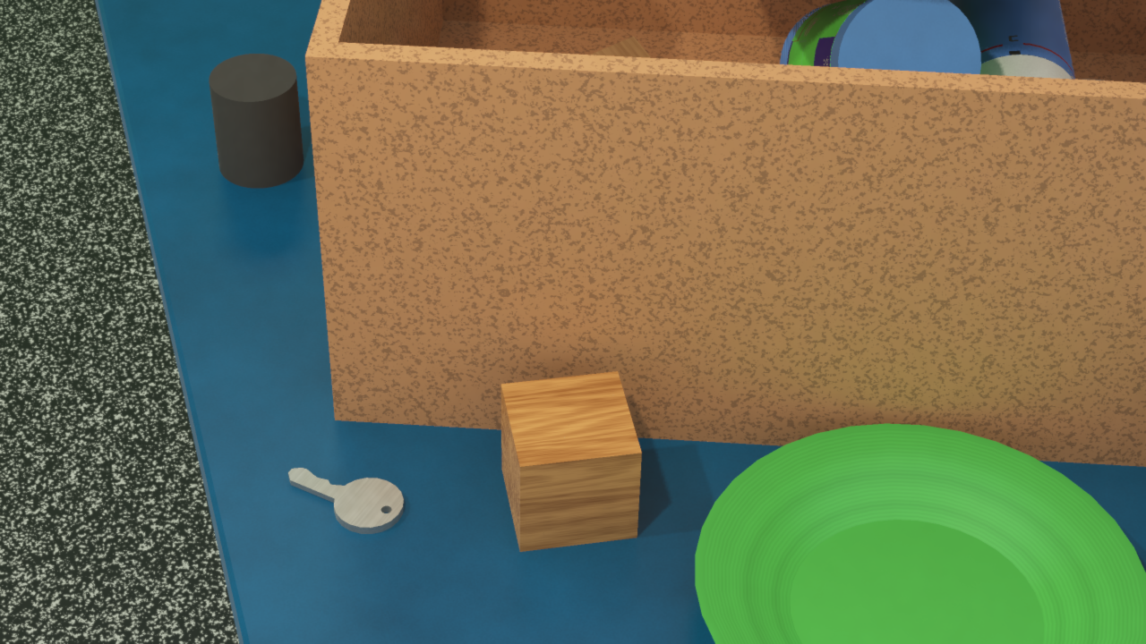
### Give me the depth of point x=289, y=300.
around 33.7 inches

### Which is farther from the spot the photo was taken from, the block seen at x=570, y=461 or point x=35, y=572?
point x=35, y=572

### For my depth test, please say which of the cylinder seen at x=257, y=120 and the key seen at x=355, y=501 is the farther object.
the cylinder

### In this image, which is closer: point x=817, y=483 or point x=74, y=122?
point x=817, y=483

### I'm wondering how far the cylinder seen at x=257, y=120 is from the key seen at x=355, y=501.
around 8.3 inches

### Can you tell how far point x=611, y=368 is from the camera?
around 30.5 inches

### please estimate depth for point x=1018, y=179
around 27.7 inches

